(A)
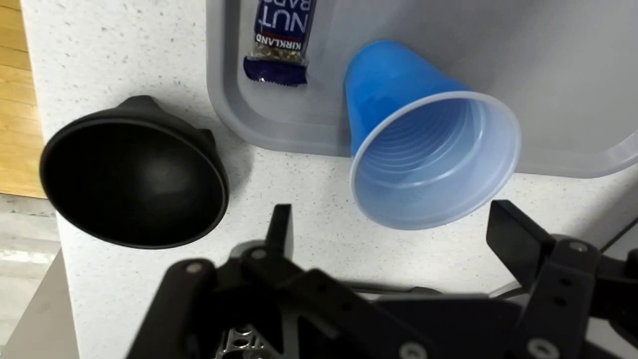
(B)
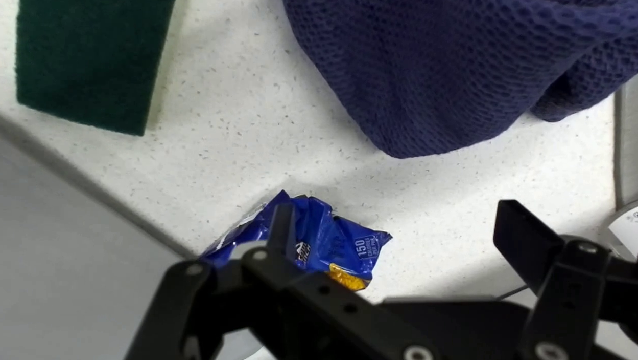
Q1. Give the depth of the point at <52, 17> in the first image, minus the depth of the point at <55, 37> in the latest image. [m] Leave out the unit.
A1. 0.035

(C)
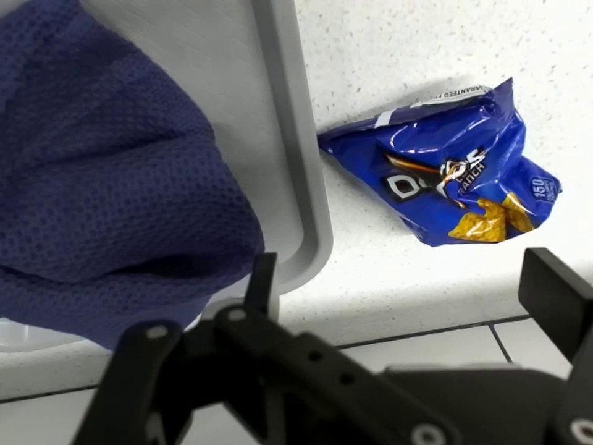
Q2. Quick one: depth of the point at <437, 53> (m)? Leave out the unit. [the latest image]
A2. 0.263

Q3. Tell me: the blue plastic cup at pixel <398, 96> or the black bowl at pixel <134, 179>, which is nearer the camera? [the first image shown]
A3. blue plastic cup

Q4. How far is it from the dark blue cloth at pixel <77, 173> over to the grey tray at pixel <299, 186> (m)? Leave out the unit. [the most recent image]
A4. 0.136

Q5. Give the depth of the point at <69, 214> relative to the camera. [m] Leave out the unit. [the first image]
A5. 0.261

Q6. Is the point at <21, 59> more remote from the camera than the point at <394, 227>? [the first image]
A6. yep

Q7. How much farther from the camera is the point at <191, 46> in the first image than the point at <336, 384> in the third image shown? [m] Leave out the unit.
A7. 0.177

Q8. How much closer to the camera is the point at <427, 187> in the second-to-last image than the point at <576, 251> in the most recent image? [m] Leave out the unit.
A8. 0.087

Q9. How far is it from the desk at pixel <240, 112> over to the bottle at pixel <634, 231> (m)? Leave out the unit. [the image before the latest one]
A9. 0.397

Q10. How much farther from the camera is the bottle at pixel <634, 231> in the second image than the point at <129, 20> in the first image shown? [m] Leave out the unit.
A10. 0.125

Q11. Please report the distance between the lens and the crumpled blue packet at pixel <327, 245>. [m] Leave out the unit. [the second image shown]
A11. 0.289

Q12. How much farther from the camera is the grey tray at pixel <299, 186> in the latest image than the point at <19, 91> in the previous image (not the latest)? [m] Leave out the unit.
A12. 0.088

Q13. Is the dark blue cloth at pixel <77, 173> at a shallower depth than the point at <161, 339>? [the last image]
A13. nope

